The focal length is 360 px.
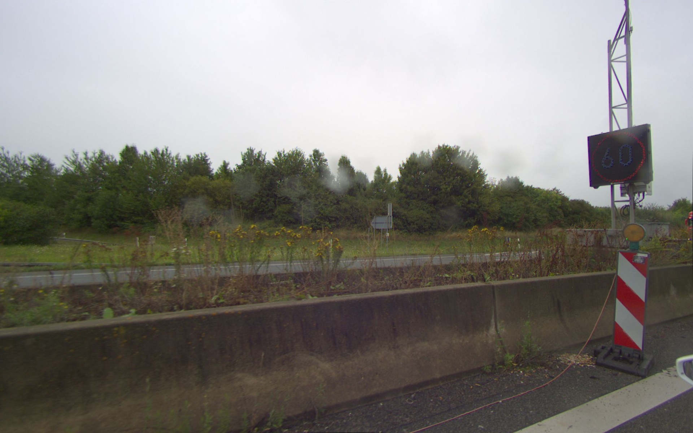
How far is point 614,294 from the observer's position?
3985 millimetres

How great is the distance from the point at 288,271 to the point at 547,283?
3.25 meters

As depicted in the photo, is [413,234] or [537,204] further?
[537,204]

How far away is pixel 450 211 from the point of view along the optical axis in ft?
149

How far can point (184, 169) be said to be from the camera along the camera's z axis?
51763 mm

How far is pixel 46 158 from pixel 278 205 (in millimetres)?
41764

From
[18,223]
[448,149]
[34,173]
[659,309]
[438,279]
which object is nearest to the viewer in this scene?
[438,279]

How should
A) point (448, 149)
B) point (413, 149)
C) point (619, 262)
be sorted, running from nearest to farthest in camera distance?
1. point (619, 262)
2. point (448, 149)
3. point (413, 149)

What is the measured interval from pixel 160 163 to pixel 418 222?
117 ft

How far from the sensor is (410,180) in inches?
1884

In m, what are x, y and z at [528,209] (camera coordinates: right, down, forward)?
(24.26, -1.29, 47.96)

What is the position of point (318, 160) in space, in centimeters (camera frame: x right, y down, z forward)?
(-452, -825, 5164)

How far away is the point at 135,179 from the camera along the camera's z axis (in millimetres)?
45950

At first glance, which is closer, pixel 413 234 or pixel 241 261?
pixel 241 261

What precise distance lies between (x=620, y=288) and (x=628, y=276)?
0.15 meters

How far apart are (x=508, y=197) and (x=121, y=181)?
53.8 meters

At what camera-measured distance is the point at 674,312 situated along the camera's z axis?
18.6 ft

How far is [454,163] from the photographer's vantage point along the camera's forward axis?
4669 cm

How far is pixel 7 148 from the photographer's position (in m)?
56.3

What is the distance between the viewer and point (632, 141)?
24.1 feet

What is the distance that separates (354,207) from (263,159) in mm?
20540

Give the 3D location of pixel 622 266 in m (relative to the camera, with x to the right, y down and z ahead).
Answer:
(3.03, 0.51, 3.95)

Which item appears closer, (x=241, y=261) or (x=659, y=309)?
(x=241, y=261)
